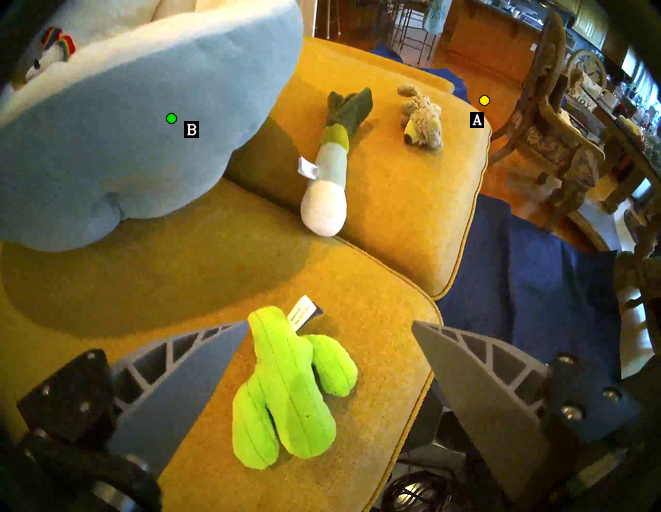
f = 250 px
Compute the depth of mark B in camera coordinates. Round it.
About 13 cm
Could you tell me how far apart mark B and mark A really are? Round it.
About 320 cm
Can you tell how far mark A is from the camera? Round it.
About 233 cm
